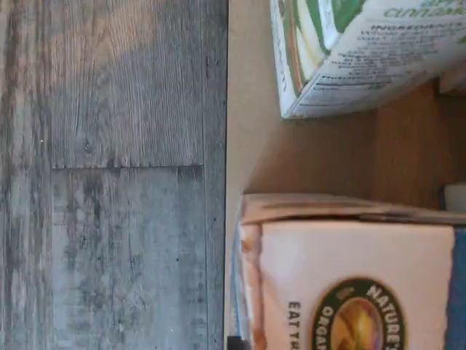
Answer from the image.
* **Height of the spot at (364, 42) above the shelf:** 16.4 cm
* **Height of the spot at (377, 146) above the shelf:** 0.0 cm
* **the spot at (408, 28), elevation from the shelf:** 17.6 cm
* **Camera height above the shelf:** 29.8 cm
